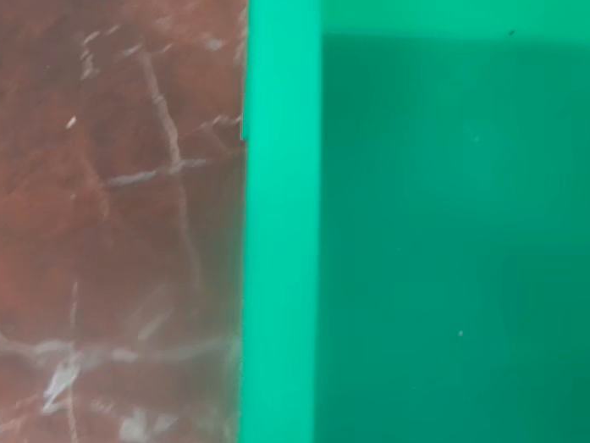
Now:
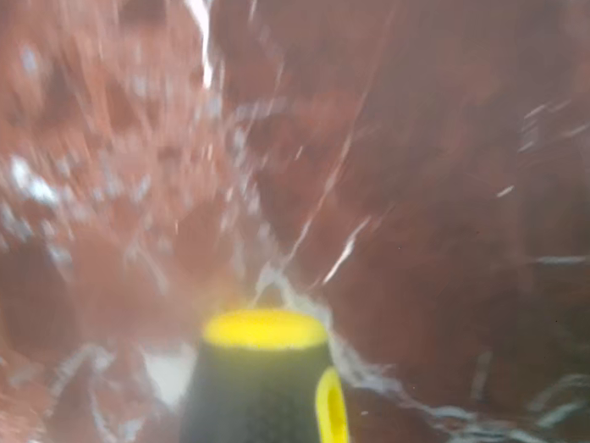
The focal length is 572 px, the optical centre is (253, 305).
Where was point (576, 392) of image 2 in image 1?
[167, 301]
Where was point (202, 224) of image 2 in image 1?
out of view
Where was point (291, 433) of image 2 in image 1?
moved
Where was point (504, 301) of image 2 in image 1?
[86, 227]
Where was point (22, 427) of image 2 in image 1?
out of view
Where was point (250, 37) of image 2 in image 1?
out of view
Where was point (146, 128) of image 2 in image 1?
out of view
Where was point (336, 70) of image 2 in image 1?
out of view
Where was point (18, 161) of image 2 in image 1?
out of view
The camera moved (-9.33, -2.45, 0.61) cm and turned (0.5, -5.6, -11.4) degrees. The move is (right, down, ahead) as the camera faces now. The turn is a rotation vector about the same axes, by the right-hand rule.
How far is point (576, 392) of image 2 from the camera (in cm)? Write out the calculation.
Same point in image 1: (167, 301)
Lens distortion: small
With the camera's turn undone = (167, 301) rotated by (-0.5, 5.6, 11.4) degrees = (225, 295)
Disparity in x = 225 - 576 = -351 px
Pixels from centre = 225 - 253 = -28 px
Depth = (focal length × move right - pixels from centre × move ahead) / disparity = (572 × (-9.33) - (-28) × 0.61) / (-351) = (-5336.76 - (-17.08)) / (-351) = -5319.68 / (-351) = 15.2 cm
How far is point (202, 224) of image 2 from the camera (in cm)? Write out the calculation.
Same point in image 1: out of view, so can't triangulate
Depth ≈ 15.9 cm
